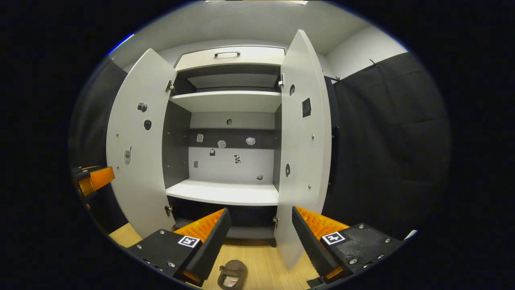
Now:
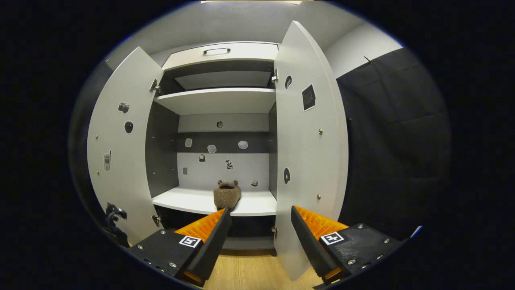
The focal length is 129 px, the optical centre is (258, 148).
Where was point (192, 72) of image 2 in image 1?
[208, 74]
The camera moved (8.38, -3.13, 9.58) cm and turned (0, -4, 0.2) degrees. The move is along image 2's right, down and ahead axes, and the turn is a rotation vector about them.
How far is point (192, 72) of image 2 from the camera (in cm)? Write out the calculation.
In image 1: (208, 74)
Lens distortion: too large to triangulate
Estimated depth ≈ 44.2 cm
